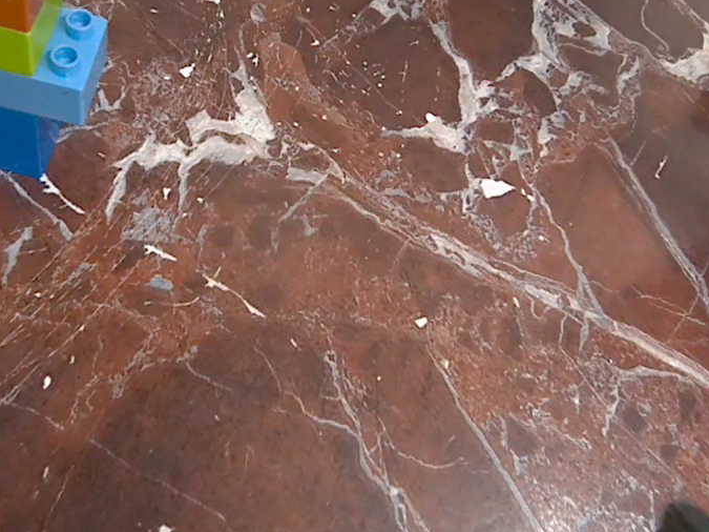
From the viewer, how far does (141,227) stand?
0.27 meters

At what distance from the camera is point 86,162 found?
0.27 m

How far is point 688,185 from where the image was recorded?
37.2 centimetres

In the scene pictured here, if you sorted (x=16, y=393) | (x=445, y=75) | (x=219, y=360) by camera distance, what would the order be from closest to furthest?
(x=16, y=393) < (x=219, y=360) < (x=445, y=75)

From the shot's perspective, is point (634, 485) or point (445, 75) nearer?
point (634, 485)

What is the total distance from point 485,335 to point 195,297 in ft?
0.38

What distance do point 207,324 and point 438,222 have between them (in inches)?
4.37

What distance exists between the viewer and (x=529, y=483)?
27.8 cm

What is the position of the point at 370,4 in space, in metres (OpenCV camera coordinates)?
(0.008, -0.130, 0.360)

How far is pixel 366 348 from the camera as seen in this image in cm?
27.8

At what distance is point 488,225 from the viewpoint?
1.056ft

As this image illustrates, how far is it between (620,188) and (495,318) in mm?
106

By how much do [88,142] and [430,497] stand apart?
0.18 meters

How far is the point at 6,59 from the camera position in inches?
8.21

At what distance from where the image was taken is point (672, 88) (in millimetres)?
403

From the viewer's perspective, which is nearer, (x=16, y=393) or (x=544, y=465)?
(x=16, y=393)

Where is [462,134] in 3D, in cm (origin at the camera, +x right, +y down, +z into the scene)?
(5.1, -6.1, 34.1)

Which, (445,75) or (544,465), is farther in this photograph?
(445,75)

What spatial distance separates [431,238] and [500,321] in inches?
1.65

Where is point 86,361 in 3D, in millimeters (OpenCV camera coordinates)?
(-92, 29, 244)

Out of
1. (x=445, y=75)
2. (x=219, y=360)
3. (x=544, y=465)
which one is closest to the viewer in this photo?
(x=219, y=360)

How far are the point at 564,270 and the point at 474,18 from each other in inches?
5.60

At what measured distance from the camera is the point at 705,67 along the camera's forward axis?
0.42m
